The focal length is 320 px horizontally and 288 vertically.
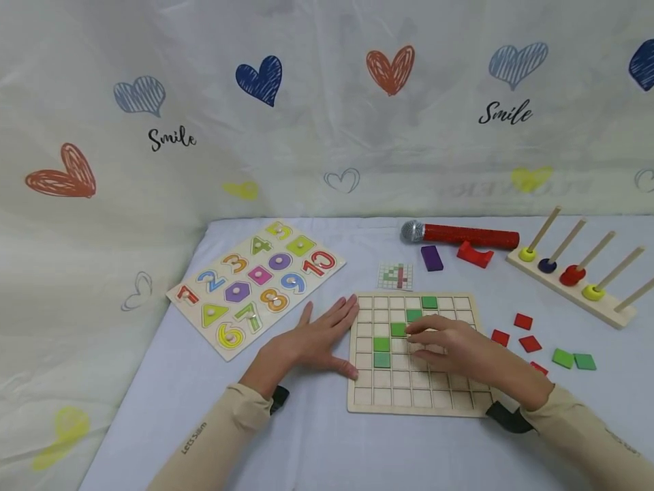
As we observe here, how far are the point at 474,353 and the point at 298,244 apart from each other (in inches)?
16.97

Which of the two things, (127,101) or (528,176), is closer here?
(127,101)

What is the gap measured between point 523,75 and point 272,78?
1.322 ft

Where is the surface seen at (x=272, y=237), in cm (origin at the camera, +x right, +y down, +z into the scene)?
(-12.2, -1.9, 73.1)

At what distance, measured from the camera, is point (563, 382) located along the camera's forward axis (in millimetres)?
450

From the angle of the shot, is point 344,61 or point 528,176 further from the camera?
point 528,176

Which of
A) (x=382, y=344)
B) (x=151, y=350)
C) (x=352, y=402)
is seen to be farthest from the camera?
(x=151, y=350)

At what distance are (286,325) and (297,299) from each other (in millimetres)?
59

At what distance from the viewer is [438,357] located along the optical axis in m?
0.43

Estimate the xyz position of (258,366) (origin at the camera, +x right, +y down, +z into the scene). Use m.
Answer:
(-0.092, 0.181, 0.438)

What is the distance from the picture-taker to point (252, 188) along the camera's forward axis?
2.322 feet

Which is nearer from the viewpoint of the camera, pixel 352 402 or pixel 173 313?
pixel 352 402

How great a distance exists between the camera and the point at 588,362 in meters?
0.46

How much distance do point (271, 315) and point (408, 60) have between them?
1.739 feet

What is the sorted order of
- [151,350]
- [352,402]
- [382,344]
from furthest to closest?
[151,350] > [382,344] > [352,402]

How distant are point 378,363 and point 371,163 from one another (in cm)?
42.5

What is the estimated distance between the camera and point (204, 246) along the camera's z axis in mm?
759

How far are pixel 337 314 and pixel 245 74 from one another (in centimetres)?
47.3

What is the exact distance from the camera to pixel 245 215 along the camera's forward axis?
78.3cm

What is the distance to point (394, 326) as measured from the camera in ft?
1.80

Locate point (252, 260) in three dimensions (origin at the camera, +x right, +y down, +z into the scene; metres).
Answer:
(-0.157, 0.035, 0.697)

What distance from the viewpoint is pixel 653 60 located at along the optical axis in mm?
438

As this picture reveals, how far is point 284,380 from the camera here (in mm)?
516
